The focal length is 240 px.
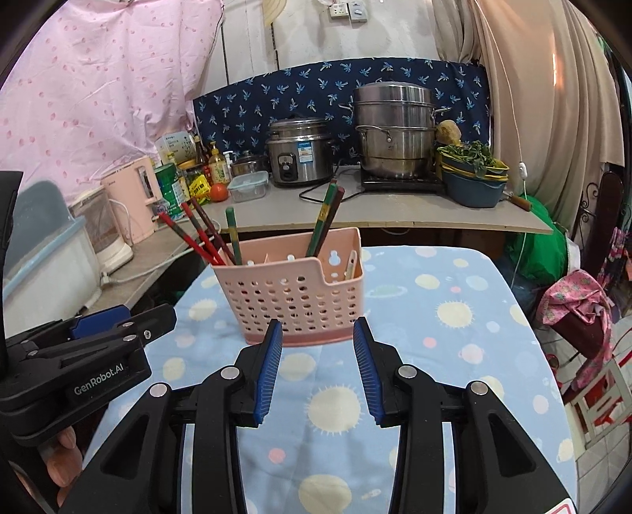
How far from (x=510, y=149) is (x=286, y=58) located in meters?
1.125

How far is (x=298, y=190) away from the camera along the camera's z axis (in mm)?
865

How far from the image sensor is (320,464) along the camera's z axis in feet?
0.651

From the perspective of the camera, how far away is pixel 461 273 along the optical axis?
42.9 cm

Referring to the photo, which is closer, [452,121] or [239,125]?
[452,121]

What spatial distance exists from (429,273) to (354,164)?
33.10 inches

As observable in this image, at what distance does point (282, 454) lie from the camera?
0.211m

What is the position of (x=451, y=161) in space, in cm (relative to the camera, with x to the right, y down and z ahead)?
(39.5, -30.9, 59.9)

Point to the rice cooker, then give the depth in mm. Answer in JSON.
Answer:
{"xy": [300, 152], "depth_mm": 800}

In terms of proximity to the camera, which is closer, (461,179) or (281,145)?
(461,179)

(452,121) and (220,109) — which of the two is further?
(220,109)

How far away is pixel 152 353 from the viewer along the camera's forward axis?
0.346 m

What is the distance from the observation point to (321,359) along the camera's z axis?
12.56 inches

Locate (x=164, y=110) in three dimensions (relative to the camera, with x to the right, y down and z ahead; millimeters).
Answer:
(-703, -710, 789)

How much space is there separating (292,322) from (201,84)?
4.513 ft

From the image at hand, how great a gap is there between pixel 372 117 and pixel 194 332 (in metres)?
0.746

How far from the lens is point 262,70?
92.5cm

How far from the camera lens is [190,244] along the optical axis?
25.7 cm
